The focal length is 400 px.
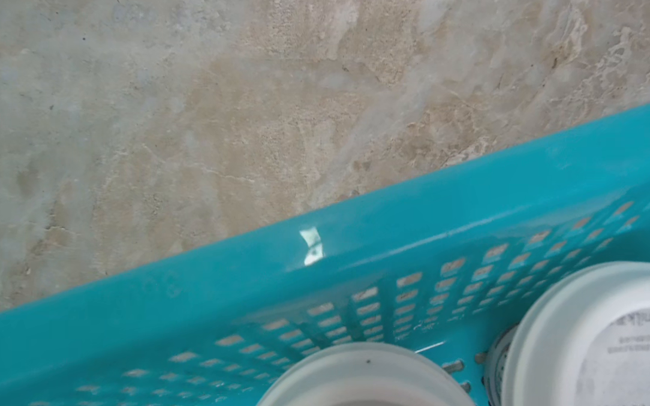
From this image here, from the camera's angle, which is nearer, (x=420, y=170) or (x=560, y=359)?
(x=560, y=359)

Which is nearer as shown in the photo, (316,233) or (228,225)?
(316,233)

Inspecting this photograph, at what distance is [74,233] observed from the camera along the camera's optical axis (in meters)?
0.19

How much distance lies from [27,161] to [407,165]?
0.17 m

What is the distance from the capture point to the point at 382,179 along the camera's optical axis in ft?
0.58

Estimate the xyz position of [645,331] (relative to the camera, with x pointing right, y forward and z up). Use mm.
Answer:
(78, 85, -29)

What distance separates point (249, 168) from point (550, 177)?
0.14 metres

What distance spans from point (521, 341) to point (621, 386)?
2.4 cm

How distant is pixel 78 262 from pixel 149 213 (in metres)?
0.04

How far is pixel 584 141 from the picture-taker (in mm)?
77

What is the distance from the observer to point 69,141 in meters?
0.20

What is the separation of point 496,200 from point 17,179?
0.21 meters

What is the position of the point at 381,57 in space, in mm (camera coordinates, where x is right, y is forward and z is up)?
(28, 192, 61)

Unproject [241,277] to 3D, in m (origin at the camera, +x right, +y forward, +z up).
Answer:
(-0.015, 0.077, -0.013)

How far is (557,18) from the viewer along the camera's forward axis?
18.2 cm

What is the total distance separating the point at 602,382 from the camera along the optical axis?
0.08 meters

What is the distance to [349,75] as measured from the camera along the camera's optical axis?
0.629ft

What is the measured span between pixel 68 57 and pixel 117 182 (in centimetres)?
6.2

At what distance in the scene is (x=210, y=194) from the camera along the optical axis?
0.616 feet

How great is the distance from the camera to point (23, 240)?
0.19m

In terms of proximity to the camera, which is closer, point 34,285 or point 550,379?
point 550,379
